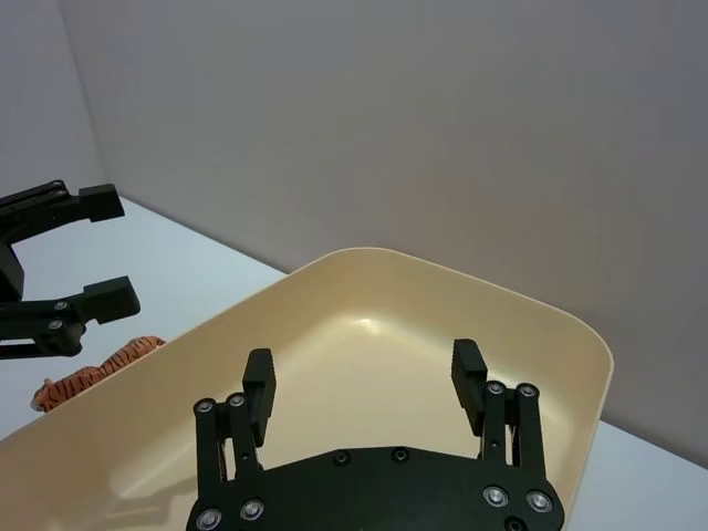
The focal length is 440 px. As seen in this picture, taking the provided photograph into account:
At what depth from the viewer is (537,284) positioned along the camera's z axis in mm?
336

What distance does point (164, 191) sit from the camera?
63.7cm

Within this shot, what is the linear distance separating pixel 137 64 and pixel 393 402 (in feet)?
1.68

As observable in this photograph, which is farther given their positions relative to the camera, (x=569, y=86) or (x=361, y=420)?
(x=361, y=420)

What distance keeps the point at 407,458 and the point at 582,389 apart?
0.25 m

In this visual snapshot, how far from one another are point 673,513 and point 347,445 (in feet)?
0.70

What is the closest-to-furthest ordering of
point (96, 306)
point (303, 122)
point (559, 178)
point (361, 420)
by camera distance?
1. point (96, 306)
2. point (559, 178)
3. point (361, 420)
4. point (303, 122)

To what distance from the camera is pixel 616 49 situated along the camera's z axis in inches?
9.56

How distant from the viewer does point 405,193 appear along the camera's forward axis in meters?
0.38

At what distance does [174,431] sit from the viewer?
311 mm

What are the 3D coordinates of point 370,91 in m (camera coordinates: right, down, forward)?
(0.014, -0.143, 0.354)

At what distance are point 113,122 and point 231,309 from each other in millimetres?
480

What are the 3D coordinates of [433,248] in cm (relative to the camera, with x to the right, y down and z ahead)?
(7.1, -1.5, 38.4)

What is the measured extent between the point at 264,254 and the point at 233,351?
217 millimetres

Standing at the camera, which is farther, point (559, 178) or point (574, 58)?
point (559, 178)

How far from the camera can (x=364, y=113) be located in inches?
14.42

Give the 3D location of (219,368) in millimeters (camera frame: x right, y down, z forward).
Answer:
(-102, 79, 333)

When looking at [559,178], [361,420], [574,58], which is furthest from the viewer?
[361,420]

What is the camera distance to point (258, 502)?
0.10m

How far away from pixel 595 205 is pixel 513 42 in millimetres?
118

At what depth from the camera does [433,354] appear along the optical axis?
39.5cm

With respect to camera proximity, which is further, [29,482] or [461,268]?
[461,268]

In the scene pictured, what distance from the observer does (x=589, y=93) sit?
260mm
